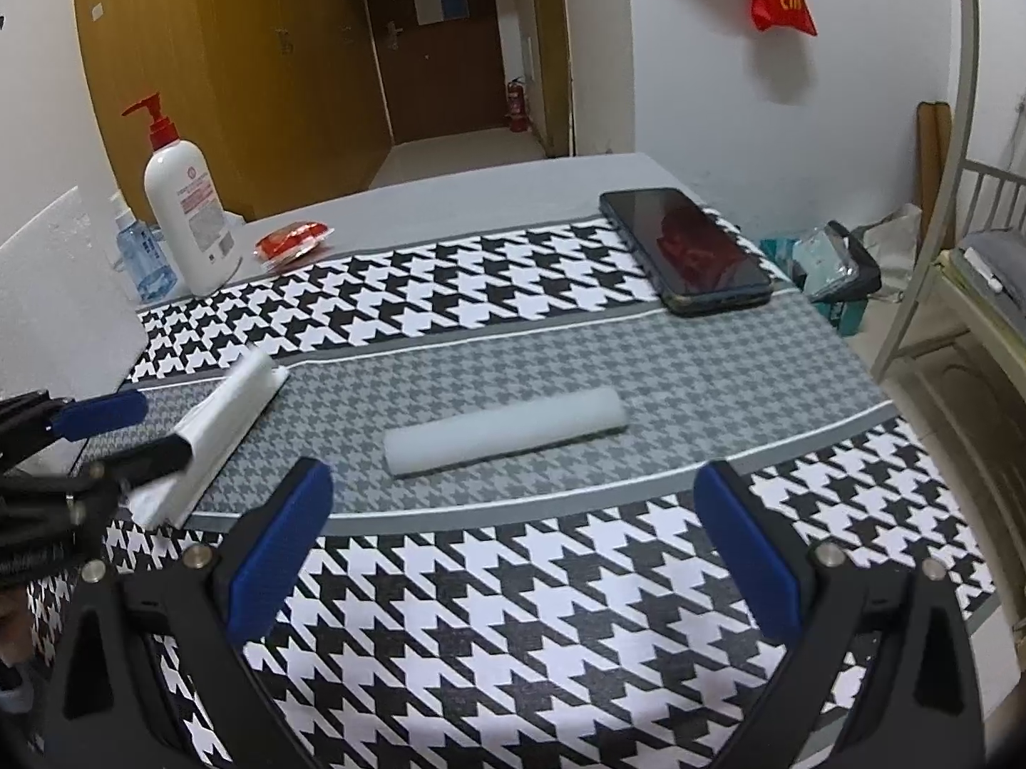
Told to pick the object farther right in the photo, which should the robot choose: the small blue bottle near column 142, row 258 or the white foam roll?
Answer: The white foam roll.
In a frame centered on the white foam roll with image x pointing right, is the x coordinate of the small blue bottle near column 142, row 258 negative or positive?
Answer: Negative.
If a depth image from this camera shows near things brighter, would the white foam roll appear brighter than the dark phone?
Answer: Yes.
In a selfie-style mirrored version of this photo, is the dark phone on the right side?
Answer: No.
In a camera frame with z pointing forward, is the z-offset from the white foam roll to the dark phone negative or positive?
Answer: Positive.
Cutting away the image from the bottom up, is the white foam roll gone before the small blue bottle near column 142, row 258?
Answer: Yes.
